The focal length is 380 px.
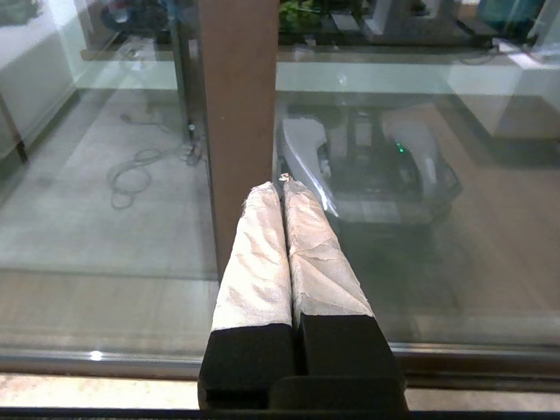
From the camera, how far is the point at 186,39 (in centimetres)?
41.0

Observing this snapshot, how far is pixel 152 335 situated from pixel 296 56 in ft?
2.283

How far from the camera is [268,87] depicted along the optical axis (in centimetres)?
43.6

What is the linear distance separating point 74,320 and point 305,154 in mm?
657

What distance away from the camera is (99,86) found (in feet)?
1.505

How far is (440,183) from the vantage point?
1.987ft

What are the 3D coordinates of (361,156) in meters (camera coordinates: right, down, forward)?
(0.118, -0.079, 0.570)

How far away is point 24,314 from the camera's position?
795 millimetres

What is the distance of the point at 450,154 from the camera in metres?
0.572

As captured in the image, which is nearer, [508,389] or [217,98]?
[217,98]

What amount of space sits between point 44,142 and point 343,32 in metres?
0.431

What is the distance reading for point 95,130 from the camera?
0.500 metres

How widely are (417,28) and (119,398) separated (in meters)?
0.941

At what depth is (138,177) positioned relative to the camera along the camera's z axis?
1.821ft

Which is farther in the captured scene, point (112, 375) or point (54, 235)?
point (112, 375)

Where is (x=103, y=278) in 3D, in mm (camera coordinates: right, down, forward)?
(-349, 135, 717)

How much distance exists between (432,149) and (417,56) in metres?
0.145

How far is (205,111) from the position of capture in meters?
0.460

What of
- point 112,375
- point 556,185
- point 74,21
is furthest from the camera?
point 112,375

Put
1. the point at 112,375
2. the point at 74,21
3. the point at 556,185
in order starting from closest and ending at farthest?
the point at 74,21
the point at 556,185
the point at 112,375

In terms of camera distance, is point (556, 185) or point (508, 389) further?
point (508, 389)

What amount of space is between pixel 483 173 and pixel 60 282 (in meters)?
0.782

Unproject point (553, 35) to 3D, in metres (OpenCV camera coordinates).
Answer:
(0.314, -0.202, 0.467)
